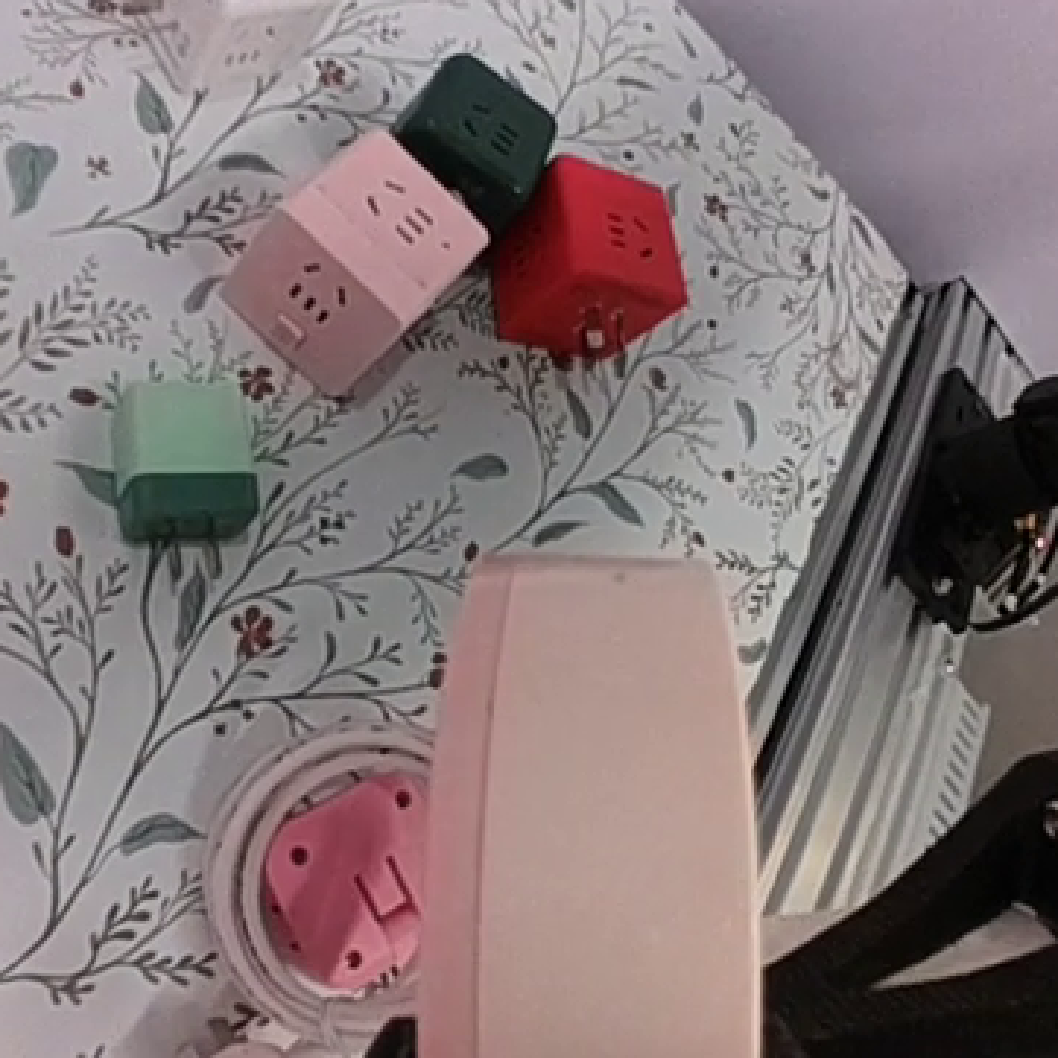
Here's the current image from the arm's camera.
If detections are sorted by top-left-origin y in ascending order, which comes first, the pink cube plug at (363, 246) or the green plug at (182, 434)?
Answer:
the pink cube plug
If the green plug at (182, 434) were slid sideways to the nearer side edge of the photo, which edge would it reach, right or left?
Answer:
left
Which way should the wrist camera pan, left or right, to bring the green plug at (182, 434) to the middle of the image?
Answer:
left
Say the pink cube plug at (363, 246) is blown leftward. Does it drift toward the middle or the edge of the image?
Answer:
the edge
